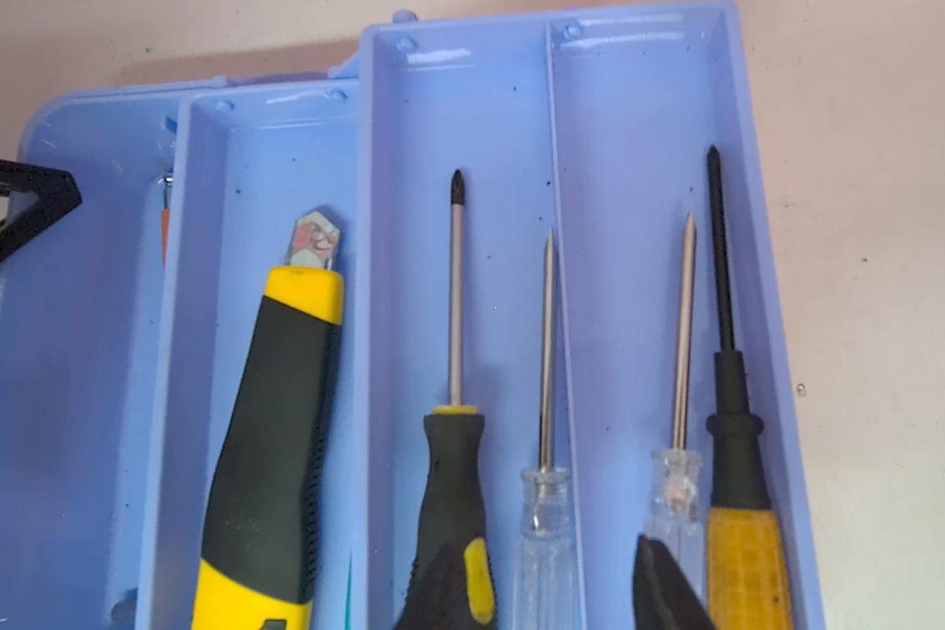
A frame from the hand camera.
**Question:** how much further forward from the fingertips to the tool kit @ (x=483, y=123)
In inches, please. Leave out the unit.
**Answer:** 5.9

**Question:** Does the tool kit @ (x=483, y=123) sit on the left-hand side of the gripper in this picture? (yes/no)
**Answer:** Yes.

